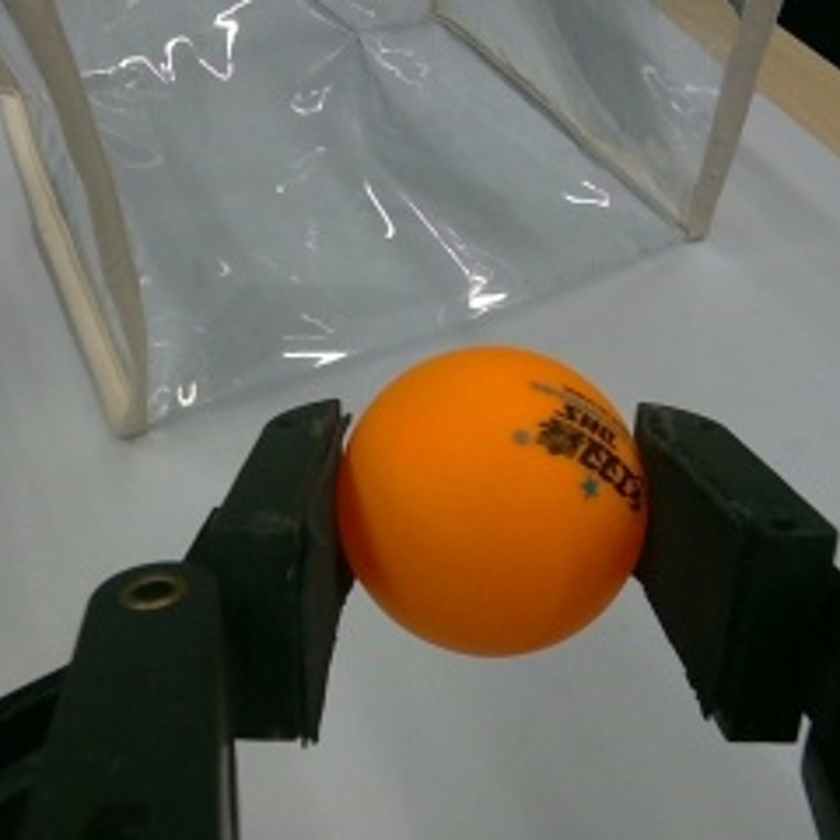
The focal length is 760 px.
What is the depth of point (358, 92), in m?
0.362
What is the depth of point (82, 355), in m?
0.267
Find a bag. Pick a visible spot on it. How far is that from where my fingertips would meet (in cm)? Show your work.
Where the fingertips would meet: at (485, 463), depth ≈ 11.2 cm
Bag: at (327, 173), depth ≈ 32.9 cm
Forward = object depth - fingertip depth = 32.9 - 11.2 = 21.7 cm
Right of the fingertips ≈ -5.1 cm
Down from the fingertips ≈ -11.3 cm
Total distance = √(forward² + right² + down²) = √(21.7² + (-5.1)² + (-11.3)²) = 25.0 cm
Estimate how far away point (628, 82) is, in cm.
38.9
